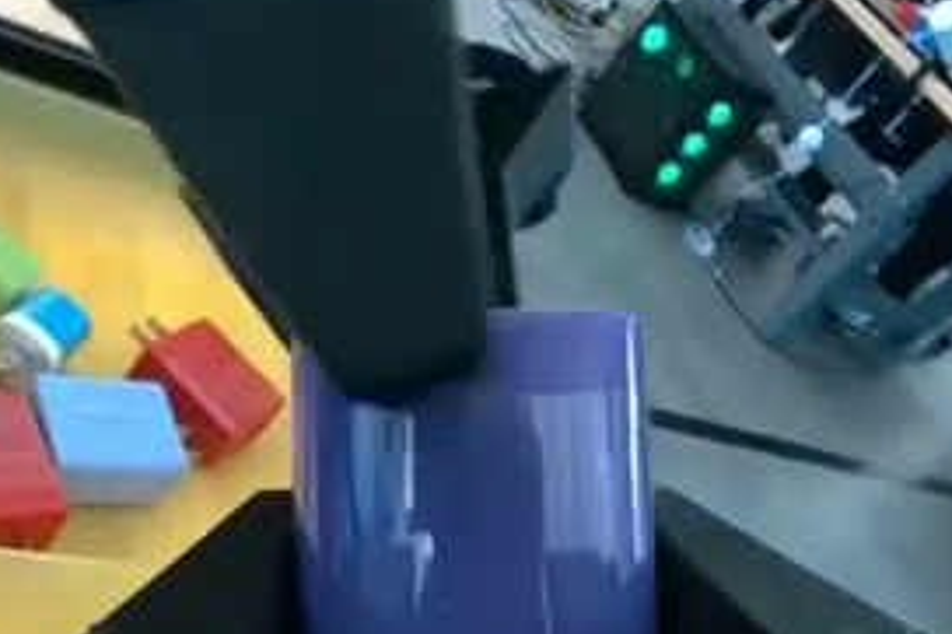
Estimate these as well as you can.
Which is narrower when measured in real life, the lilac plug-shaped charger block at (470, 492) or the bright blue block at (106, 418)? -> The lilac plug-shaped charger block
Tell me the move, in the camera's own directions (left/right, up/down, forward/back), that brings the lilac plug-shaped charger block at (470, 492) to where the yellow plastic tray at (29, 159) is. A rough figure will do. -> 17 centimetres to the left, then 10 centimetres up, then 46 centimetres forward
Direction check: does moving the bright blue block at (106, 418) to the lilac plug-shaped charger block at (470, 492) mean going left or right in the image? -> Right
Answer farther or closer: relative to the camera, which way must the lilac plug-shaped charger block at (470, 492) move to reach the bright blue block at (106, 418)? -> Farther
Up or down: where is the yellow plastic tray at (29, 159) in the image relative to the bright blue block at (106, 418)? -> Up
